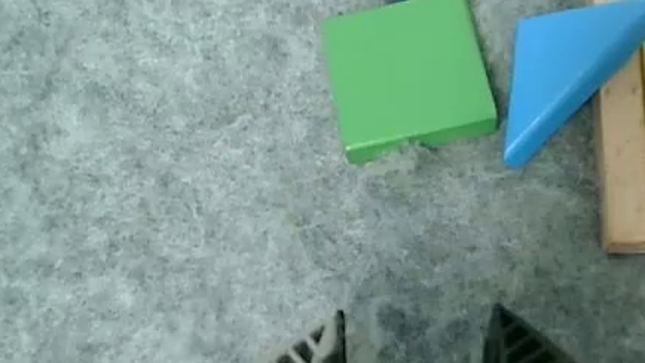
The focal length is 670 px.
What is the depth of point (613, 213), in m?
0.14
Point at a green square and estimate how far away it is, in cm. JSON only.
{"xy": [406, 72], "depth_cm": 15.4}
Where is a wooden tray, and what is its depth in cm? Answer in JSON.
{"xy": [623, 171], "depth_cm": 14.6}
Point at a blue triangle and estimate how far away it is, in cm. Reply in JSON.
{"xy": [568, 61], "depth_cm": 14.8}
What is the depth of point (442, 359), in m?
0.15
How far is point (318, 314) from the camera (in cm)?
15.4
